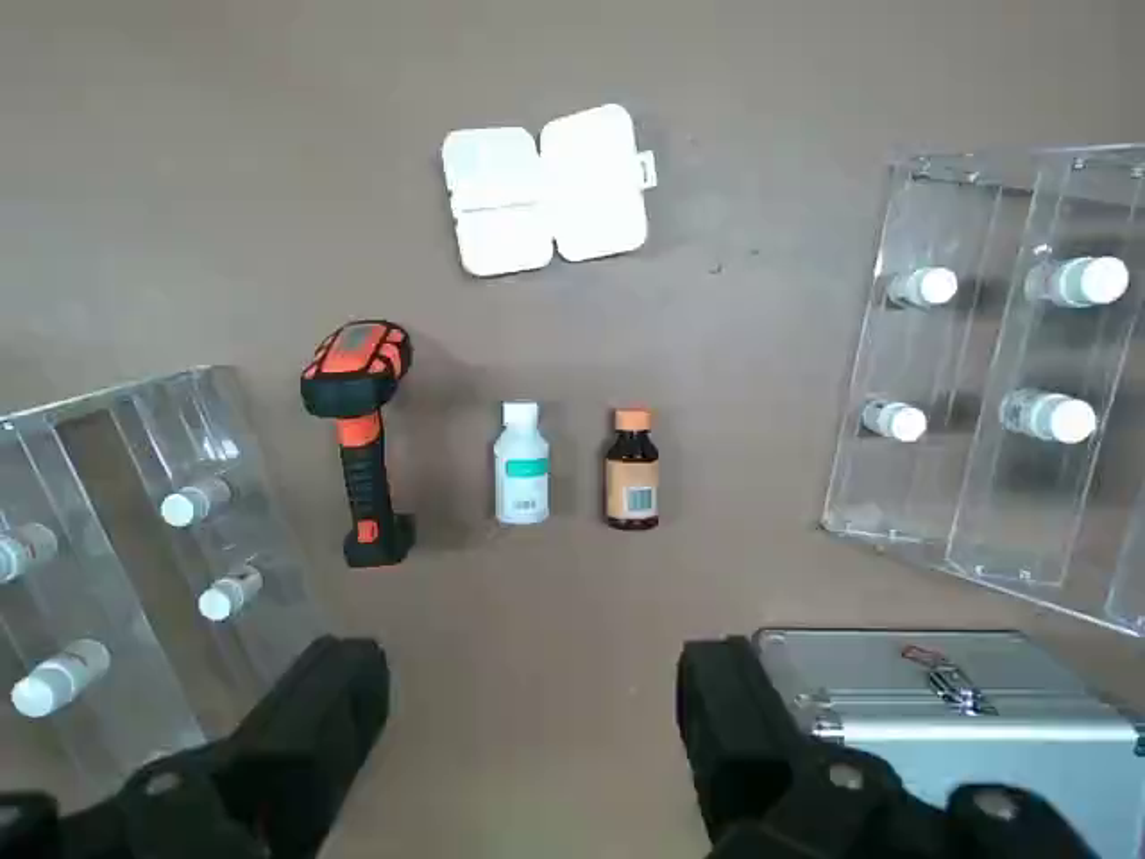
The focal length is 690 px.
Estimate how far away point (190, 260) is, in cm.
57.5
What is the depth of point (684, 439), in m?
0.600
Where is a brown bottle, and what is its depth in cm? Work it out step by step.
Position in the image: (634, 457)
Endpoints: (631, 408), (631, 530)
Size in the image = 530 - 408 = 122 px
Actual size: about 10.0 cm
Distance = focal length * actual size / size in the image = 690 * 10.0 / 122 = 56.6 cm
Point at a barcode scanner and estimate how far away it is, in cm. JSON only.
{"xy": [355, 371], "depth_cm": 50.4}
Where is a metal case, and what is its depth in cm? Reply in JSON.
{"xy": [959, 707], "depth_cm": 49.9}
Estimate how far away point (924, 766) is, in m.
0.480
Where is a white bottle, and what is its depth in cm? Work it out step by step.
Position in the image: (523, 448)
Endpoints: (521, 401), (521, 523)
Size in the image = 523 - 401 = 122 px
Actual size: about 10.0 cm
Distance = focal length * actual size / size in the image = 690 * 10.0 / 122 = 56.6 cm
